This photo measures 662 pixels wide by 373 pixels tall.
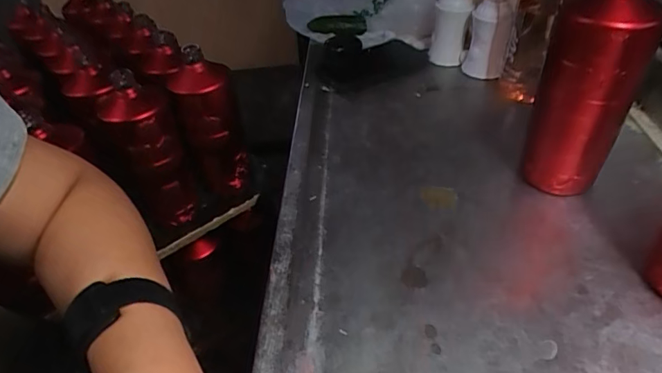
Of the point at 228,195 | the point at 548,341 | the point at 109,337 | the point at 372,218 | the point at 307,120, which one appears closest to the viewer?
the point at 109,337

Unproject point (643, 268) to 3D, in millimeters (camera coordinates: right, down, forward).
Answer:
(268, 70, 403)

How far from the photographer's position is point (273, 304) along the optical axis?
0.391m

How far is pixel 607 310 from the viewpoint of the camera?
384 millimetres

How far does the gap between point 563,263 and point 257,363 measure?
0.279 meters

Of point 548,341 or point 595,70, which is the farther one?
point 595,70

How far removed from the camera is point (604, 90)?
428 mm

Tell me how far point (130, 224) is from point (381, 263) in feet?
0.733

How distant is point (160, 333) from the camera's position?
9.75 inches

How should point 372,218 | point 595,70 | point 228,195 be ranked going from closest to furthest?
point 595,70 < point 372,218 < point 228,195

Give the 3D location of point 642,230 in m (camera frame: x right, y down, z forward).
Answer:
(0.284, 0.040, 0.426)

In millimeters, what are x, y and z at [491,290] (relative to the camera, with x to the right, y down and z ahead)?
(137, 89, 400)

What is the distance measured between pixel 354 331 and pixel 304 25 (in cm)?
66.7

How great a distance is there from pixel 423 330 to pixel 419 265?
2.84 inches

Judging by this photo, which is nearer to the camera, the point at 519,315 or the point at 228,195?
the point at 519,315

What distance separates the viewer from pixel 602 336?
36.4 cm

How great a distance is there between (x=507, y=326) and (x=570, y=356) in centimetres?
4.7

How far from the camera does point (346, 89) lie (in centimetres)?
74.8

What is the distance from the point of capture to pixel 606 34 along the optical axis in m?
0.410

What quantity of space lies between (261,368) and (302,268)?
0.336 feet

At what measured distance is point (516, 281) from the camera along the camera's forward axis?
0.404 meters

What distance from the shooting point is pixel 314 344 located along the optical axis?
366 mm
